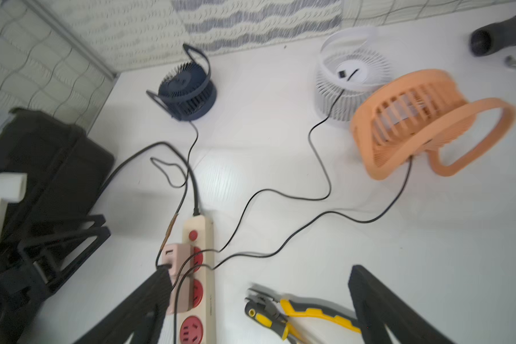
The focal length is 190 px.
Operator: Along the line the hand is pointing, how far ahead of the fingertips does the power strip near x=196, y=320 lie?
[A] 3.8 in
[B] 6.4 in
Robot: A
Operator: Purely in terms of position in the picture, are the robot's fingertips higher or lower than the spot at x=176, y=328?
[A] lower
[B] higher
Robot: B
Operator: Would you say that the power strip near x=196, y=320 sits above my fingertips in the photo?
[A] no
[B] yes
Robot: A
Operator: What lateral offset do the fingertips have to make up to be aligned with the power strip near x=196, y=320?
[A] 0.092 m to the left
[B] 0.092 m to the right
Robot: A
